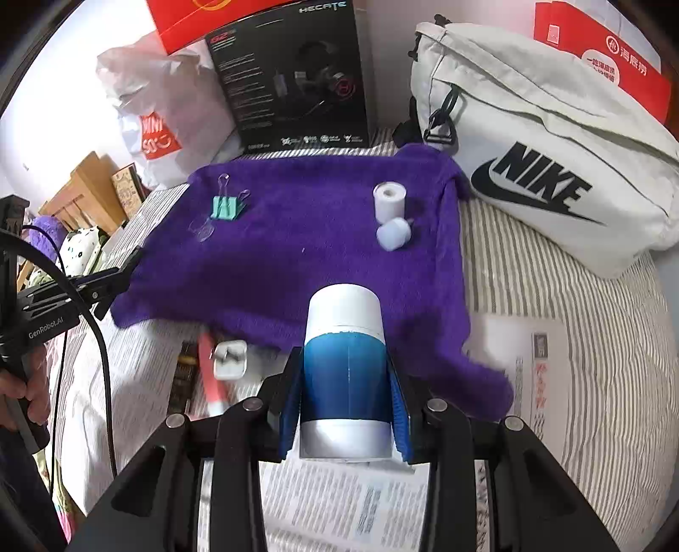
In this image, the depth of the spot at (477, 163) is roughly 21.1 cm.
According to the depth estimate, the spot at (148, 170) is 32.8 cm from the camera.
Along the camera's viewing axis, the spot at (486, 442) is 6.3 cm out.
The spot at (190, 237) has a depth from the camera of 27.3 cm.
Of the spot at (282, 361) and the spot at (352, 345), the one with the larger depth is the spot at (282, 361).
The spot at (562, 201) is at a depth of 16.4 cm.
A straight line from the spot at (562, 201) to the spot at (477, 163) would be 9.2 cm long.
